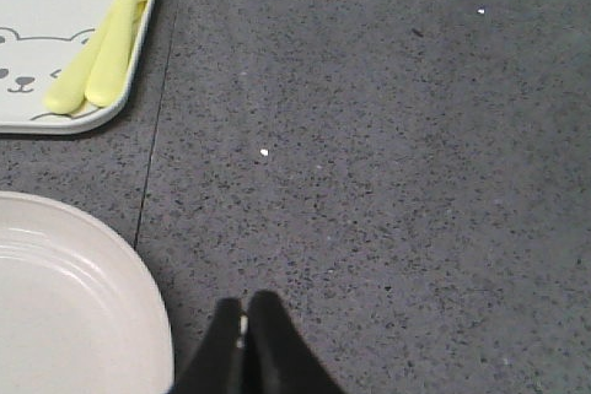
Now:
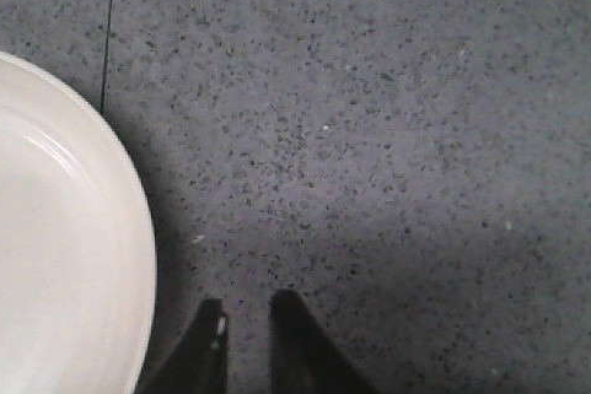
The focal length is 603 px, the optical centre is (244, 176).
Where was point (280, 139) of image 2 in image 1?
[290, 280]
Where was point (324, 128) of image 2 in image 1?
[330, 271]
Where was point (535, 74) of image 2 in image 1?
[516, 229]
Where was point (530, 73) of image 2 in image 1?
[511, 228]
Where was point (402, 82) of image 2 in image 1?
[397, 234]
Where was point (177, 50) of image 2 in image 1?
[201, 207]
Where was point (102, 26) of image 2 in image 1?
[139, 188]
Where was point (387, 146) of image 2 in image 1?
[387, 287]
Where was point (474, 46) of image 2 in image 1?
[459, 205]
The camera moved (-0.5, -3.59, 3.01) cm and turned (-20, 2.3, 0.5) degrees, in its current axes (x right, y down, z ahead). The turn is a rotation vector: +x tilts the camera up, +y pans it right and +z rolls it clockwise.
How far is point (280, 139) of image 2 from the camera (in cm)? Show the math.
Match in image 1: (290, 280)
Lens distortion: small
Corrected for the turn = (290, 280) rotated by (20, -2.3, -0.5) degrees = (265, 67)
Parallax in y = 67 - 139 = -72 px
Pixels from centre = 67 - 176 = -109 px
Depth = (focal length * move down - pixels from centre * move ahead) / parallax = (603 * (-3.59) - (-109) * 3.01) / (-72) = (-2164.77 - (-328.09)) / (-72) = -1836.68 / (-72) = 25.5 cm
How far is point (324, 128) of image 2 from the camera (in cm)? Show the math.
Match in image 1: (330, 271)
Lens distortion: small
Corrected for the turn = (330, 271) rotated by (20, -2.3, -0.5) degrees = (306, 58)
Parallax in y = 58 - 128 = -70 px
Pixels from centre = 58 - 176 = -118 px
Depth = (focal length * move down - pixels from centre * move ahead) / parallax = (603 * (-3.59) - (-118) * 3.01) / (-70) = (-2164.77 - (-355.18)) / (-70) = -1809.59 / (-70) = 25.9 cm
